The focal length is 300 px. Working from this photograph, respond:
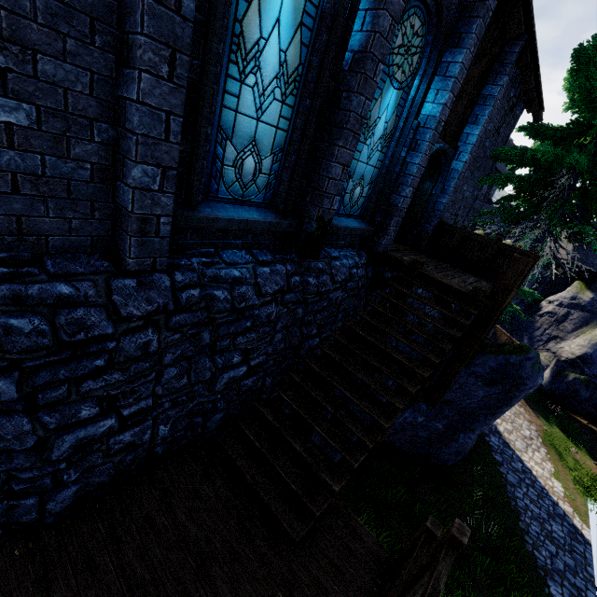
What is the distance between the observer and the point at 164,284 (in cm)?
356

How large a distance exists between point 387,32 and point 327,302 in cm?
446

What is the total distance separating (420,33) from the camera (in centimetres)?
543

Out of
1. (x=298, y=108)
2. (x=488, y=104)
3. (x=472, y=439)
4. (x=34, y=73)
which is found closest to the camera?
(x=34, y=73)

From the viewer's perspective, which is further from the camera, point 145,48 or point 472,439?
point 472,439

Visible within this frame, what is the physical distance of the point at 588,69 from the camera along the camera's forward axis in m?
8.45

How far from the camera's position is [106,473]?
382 cm

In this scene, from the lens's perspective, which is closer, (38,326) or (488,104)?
(38,326)

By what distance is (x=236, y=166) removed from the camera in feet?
13.5

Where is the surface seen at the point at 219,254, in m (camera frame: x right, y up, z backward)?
(-1.18, 0.67, -4.48)

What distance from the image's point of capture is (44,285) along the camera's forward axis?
9.20ft

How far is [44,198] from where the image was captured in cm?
278

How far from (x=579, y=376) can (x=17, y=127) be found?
28227 mm

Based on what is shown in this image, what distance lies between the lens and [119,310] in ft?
10.6

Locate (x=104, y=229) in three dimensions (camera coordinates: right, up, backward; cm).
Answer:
(-212, 76, -326)

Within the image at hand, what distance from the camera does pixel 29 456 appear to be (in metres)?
3.12

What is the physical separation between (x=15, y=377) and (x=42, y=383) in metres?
0.22

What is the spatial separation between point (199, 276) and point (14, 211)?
190 cm

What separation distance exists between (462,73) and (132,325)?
775cm

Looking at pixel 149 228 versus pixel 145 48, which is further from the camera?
pixel 149 228

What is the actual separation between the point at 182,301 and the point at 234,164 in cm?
198

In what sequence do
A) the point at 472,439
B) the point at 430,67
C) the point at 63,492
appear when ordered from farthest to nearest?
the point at 472,439 > the point at 430,67 > the point at 63,492

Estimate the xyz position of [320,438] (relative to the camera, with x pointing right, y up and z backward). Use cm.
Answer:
(49, -317, -673)
